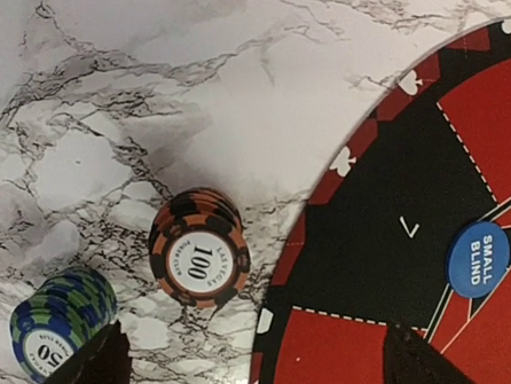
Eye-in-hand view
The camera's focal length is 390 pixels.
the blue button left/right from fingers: Right: 13.6 cm.
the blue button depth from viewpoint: 20.0 cm.
